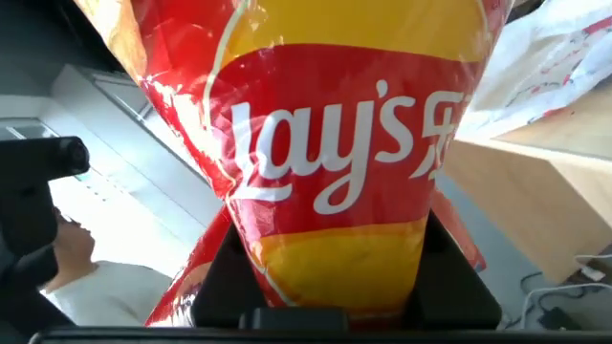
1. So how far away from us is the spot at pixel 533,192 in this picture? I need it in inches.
44.4 inches.
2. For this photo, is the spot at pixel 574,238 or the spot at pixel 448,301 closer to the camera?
The spot at pixel 448,301.
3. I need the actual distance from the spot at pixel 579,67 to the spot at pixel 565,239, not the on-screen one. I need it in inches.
46.6 inches.
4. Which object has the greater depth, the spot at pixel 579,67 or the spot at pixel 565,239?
The spot at pixel 565,239.
